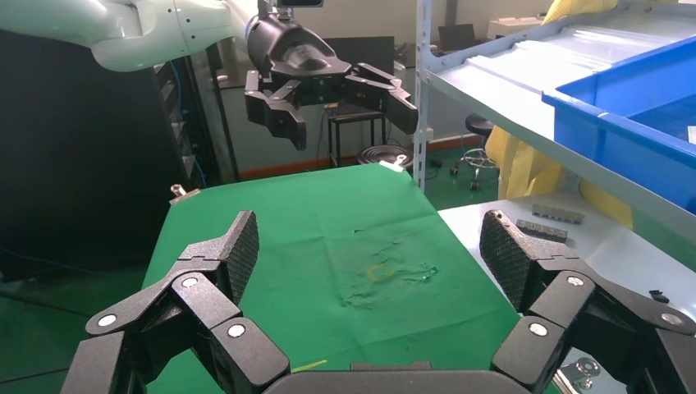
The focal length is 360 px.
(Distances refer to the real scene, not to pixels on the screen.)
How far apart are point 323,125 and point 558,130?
238.1cm

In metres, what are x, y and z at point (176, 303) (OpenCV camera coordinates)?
(-0.049, 0.029, 0.100)

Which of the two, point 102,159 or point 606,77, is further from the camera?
point 102,159

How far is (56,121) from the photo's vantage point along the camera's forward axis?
1.633m

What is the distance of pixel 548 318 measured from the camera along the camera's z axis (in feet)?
0.279

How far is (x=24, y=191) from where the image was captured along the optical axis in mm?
1756

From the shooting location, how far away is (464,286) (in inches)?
24.03

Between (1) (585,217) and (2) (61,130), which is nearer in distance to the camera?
(1) (585,217)

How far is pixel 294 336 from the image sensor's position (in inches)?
21.58

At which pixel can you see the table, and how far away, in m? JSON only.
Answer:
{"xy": [328, 231], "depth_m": 0.766}

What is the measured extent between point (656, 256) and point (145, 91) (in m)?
1.961

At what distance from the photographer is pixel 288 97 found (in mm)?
311

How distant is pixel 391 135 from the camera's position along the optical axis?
277.1 centimetres

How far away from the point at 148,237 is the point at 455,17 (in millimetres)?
2752

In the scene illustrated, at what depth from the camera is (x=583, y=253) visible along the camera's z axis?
0.795 meters

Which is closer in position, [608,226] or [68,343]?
[608,226]

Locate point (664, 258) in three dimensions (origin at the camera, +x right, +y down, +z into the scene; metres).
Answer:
(0.667, 0.123, 0.753)

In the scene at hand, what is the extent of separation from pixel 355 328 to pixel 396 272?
0.455ft
